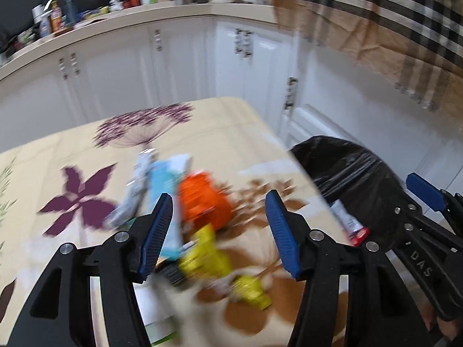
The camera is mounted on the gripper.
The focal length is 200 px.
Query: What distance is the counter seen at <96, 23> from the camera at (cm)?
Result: 66.1 cm
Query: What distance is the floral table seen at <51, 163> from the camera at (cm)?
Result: 24.1 cm
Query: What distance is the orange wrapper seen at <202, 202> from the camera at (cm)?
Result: 15.9 cm
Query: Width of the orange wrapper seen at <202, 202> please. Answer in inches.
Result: 2.2 in
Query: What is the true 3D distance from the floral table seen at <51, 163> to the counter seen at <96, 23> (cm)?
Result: 77.8 cm
